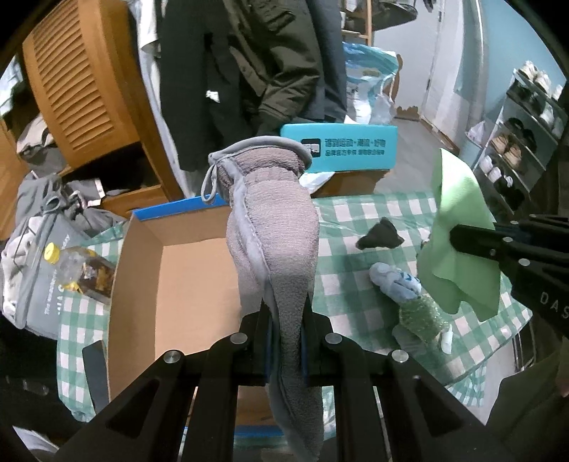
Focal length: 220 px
Camera distance of the green-and-white checked cloth seen at (x=370, y=210) in centimetres?

41.7 centimetres.

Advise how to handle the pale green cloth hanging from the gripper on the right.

Keep a firm grip on its top and lift it clear of the other items so that it doesn't snag or drag.

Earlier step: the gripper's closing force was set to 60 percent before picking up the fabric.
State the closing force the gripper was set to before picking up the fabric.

The gripper's closing force was set to 60 percent.

How far is the crumpled black sock seen at (x=380, y=236) located from the green-and-white checked cloth seen at (x=370, y=210) in centimetres?

8.0 centimetres.

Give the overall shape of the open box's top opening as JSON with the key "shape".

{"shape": "rectangular"}

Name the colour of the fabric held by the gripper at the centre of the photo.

The fabric held at the centre is grey.

Does the spot seen at (x=274, y=227) or the open cardboard box seen at (x=185, y=284) sit farther from the camera?

The open cardboard box.

